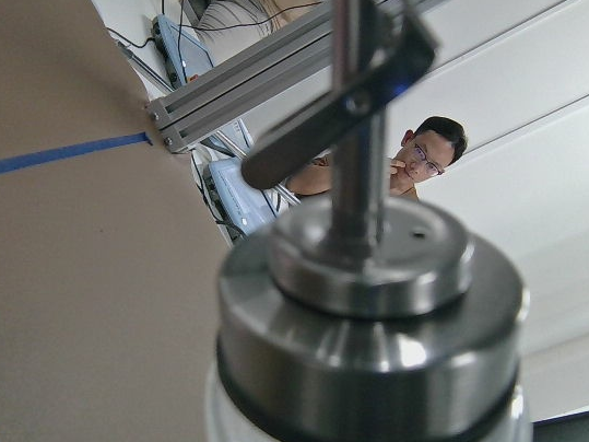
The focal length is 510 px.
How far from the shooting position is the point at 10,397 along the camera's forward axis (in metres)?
0.30

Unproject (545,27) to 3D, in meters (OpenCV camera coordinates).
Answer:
(1.091, -0.838, 2.171)

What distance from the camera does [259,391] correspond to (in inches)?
6.57

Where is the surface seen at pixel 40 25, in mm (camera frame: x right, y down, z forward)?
(-244, -188, 490)

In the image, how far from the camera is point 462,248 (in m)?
0.17

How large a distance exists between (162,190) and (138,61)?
1.248ft

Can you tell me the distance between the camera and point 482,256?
0.642 feet

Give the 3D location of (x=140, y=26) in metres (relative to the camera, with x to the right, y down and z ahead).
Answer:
(-0.294, -0.370, 0.970)

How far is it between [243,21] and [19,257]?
1293 mm

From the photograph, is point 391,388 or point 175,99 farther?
point 175,99

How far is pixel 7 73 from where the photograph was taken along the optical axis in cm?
41.6

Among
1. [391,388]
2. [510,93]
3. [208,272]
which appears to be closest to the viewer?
[391,388]

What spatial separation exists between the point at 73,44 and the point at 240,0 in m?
1.10

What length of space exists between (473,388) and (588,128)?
8.184 feet

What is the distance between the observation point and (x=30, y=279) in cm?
34.6

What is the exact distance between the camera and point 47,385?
0.32 meters

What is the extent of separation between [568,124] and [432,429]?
2.48m

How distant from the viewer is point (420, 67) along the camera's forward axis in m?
0.15

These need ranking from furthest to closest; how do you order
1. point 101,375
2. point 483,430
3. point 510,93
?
point 510,93 > point 101,375 > point 483,430

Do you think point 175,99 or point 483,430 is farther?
point 175,99

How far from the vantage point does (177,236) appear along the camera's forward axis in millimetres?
547

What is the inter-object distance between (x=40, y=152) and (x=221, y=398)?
0.31m

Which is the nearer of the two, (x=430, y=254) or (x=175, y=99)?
(x=430, y=254)
